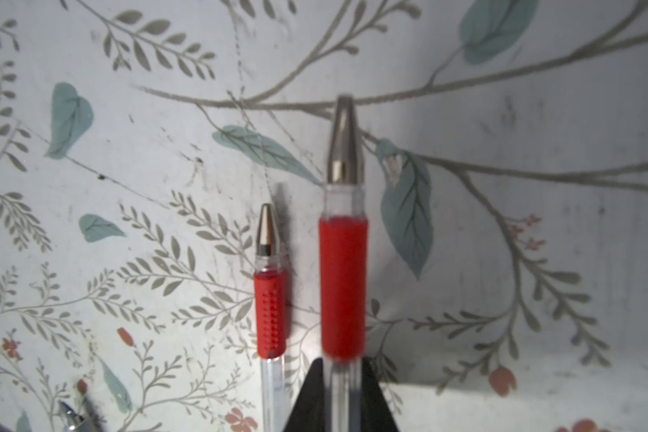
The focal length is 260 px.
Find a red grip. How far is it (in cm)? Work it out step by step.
Pixel: (270, 283)
Endpoints: (269, 271), (271, 358)
Apparent size = √((271 - 269)² + (358 - 271)²) = 87 px
Physical size ≈ 3.0 cm
Distance = focal length · physical size / apparent size = 260 · 3.0 / 87 = 9.0 cm
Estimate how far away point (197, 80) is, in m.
0.085
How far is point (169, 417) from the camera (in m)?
0.127
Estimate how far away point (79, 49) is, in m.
0.091
